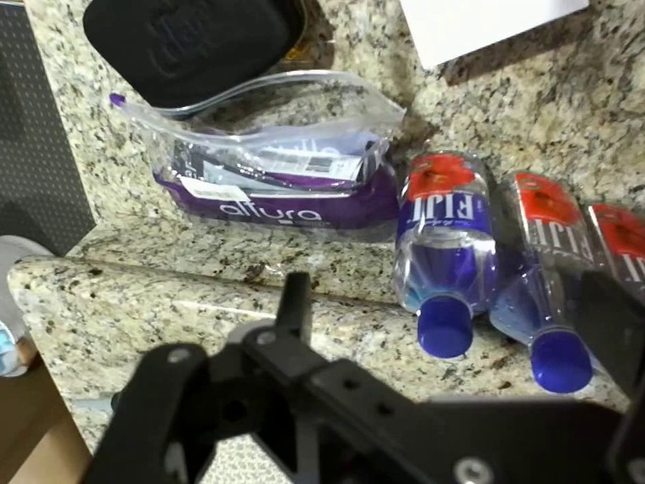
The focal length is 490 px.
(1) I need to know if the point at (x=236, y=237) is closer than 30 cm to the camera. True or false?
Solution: False.
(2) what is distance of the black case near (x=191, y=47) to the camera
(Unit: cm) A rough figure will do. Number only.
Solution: 33
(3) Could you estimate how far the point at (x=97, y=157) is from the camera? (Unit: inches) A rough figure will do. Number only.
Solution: 19
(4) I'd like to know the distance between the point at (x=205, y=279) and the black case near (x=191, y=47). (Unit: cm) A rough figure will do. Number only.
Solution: 18
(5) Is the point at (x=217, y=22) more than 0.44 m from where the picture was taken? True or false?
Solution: False.
